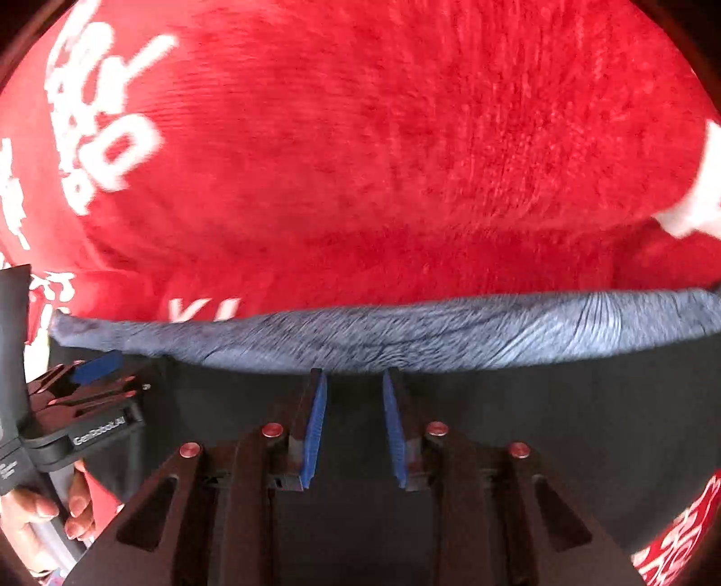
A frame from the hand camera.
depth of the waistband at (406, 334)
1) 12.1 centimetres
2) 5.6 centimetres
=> 1) 12.1 centimetres
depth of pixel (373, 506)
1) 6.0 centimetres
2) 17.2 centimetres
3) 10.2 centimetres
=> 3) 10.2 centimetres
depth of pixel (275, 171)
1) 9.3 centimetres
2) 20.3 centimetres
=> 1) 9.3 centimetres
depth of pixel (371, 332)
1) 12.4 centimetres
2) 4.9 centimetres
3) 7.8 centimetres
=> 1) 12.4 centimetres
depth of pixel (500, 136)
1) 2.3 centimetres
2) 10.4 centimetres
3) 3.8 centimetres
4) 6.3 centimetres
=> 4) 6.3 centimetres
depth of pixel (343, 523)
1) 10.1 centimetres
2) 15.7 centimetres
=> 1) 10.1 centimetres
